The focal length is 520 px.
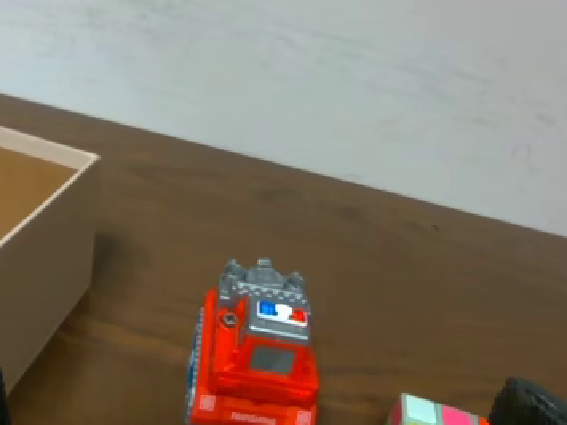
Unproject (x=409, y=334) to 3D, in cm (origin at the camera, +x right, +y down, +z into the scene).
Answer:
(9.6, 9.4, 40.4)

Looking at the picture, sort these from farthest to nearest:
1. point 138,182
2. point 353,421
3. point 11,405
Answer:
1. point 138,182
2. point 353,421
3. point 11,405

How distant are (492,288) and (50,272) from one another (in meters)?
0.395

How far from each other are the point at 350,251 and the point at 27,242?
12.25 inches

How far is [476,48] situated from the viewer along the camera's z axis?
1.800 ft

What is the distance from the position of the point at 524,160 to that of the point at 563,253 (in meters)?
0.114

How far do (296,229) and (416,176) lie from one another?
0.197 metres

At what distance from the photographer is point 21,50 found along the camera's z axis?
56.5cm

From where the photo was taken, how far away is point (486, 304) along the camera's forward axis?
0.470 m

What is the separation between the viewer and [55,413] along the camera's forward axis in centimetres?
26.4

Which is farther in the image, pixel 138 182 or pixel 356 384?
pixel 138 182

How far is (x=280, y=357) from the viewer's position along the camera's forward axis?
25.6 cm

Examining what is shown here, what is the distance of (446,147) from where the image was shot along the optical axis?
23.73 inches

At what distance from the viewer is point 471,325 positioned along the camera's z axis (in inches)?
17.23

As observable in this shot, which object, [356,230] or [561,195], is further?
[561,195]

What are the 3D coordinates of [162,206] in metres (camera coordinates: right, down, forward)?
(-0.112, -0.005, 0.469)

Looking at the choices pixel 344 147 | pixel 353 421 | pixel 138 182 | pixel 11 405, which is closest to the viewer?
pixel 11 405

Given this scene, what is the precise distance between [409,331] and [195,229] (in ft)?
0.643

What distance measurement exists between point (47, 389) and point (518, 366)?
33.7cm

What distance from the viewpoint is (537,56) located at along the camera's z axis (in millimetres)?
551

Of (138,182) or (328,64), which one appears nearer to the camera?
(138,182)

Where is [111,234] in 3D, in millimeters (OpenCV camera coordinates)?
(-141, 18, 414)

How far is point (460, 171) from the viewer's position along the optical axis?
617 mm
